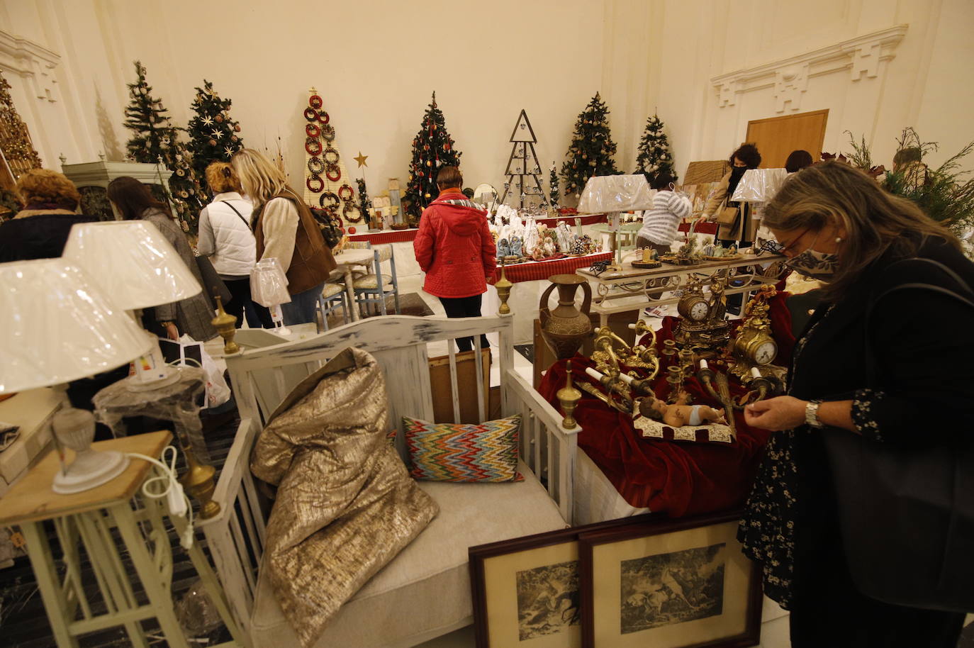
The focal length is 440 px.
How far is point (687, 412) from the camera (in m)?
1.642
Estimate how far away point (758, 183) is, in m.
3.057
